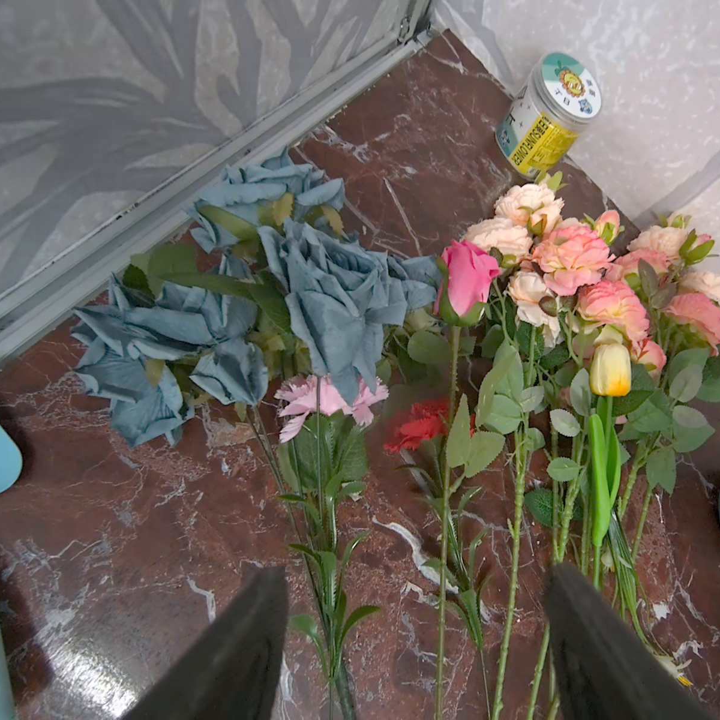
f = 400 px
To centre the jar at (548, 119), which direction would be counterproductive to pan, left or right? Return JSON.
=> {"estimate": "left"}
To reach the jar at (548, 119) from the image centre, should the gripper move away from or towards the image's left edge? Return JSON.
=> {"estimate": "away from"}
